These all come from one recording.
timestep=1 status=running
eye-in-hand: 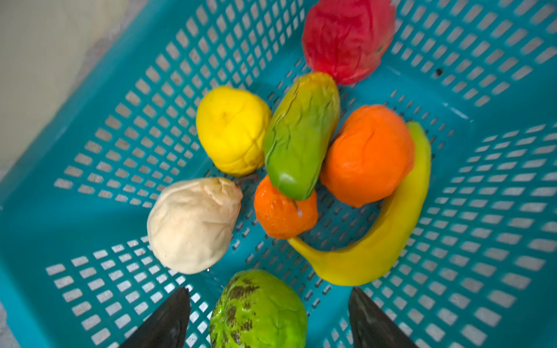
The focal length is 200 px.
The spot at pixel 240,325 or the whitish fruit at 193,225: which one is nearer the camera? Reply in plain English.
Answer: When the spot at pixel 240,325 and the whitish fruit at 193,225 are compared by distance to the camera, the closer is the spot at pixel 240,325.
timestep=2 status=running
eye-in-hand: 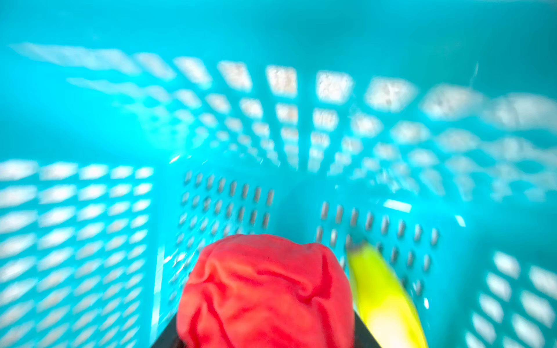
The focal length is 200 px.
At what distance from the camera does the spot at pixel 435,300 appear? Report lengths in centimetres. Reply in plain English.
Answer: The spot at pixel 435,300 sits 11.7cm from the camera.
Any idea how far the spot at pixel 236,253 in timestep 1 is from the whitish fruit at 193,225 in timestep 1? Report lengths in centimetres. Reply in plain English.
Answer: The distance from the spot at pixel 236,253 in timestep 1 to the whitish fruit at 193,225 in timestep 1 is 6.7cm.
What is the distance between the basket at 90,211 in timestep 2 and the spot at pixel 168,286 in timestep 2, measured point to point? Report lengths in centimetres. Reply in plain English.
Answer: In the real scene, the basket at 90,211 in timestep 2 and the spot at pixel 168,286 in timestep 2 are separated by 8.3cm, point to point.
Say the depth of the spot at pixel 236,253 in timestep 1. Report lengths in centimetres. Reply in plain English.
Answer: The camera's distance to the spot at pixel 236,253 in timestep 1 comes out to 19.5cm.
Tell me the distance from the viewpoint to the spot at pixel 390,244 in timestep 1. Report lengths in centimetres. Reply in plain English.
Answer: Seen from the camera, the spot at pixel 390,244 in timestep 1 lies at a depth of 14.7cm.
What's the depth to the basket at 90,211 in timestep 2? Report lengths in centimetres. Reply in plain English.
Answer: Seen from the camera, the basket at 90,211 in timestep 2 lies at a depth of 10.9cm.
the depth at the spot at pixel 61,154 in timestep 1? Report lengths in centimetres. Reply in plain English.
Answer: Seen from the camera, the spot at pixel 61,154 in timestep 1 lies at a depth of 12.4cm.
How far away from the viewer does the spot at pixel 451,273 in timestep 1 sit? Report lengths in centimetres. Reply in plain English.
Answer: The camera's distance to the spot at pixel 451,273 in timestep 1 comes out to 11.7cm.
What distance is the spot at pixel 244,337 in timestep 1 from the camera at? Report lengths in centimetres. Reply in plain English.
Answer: The range from the camera to the spot at pixel 244,337 in timestep 1 is 11.5cm.
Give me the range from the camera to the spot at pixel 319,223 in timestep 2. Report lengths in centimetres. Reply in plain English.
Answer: The estimated depth of the spot at pixel 319,223 in timestep 2 from the camera is 12.9cm.
